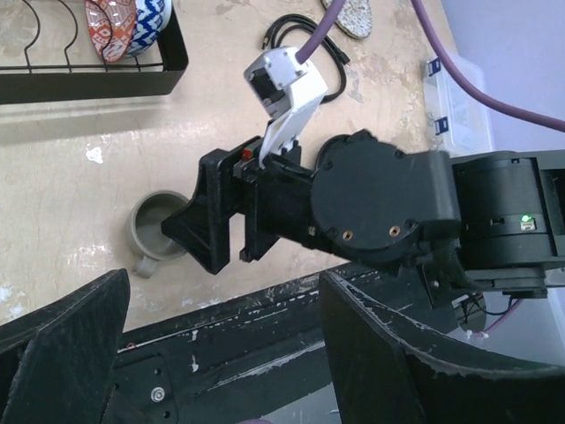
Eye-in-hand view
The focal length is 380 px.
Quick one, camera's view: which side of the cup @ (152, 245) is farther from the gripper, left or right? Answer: left
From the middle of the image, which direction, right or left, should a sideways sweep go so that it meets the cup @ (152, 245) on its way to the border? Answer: left
